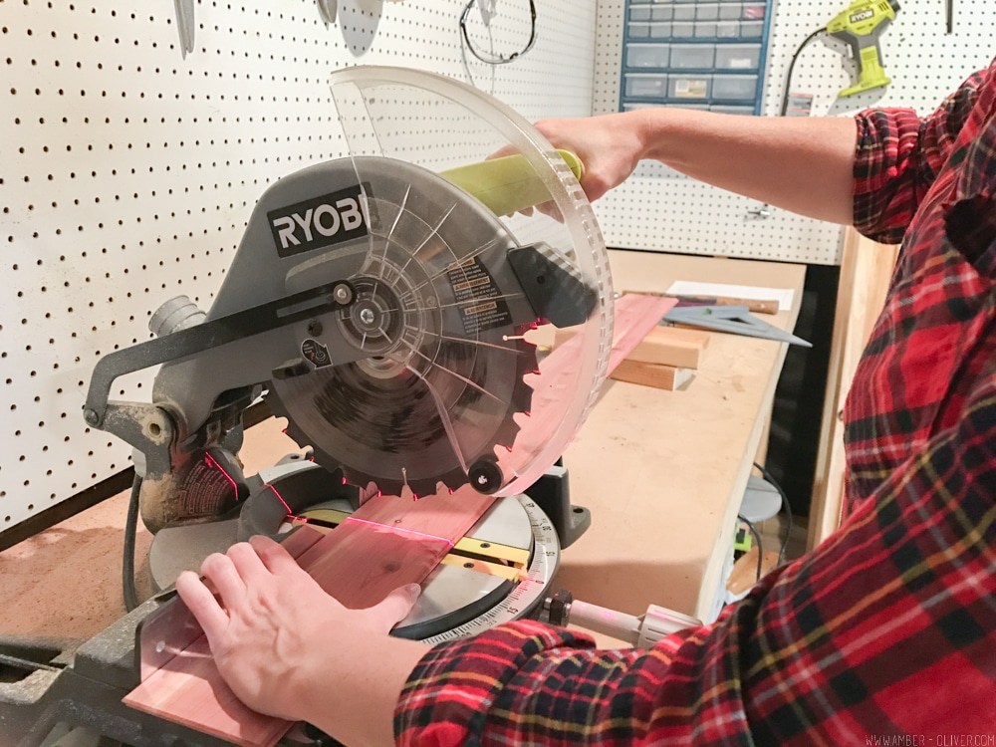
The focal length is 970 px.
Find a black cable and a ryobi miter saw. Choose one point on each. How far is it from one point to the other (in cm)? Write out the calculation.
Black cable: pixel (130, 547), depth ≈ 89.5 cm
Ryobi miter saw: pixel (378, 335), depth ≈ 78.2 cm
Offset in the image plane ≈ 30.8 cm
Depth offset = 89.5 − 78.2 = 11.3 cm
Distance = √(offset in the image plane² + depth offset²) = √(30.8² + 11.3²) = 32.8 cm
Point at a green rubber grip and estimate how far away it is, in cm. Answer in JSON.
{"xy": [507, 182], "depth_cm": 76.0}
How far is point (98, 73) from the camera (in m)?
1.00
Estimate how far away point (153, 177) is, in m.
1.08
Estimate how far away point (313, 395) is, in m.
0.82
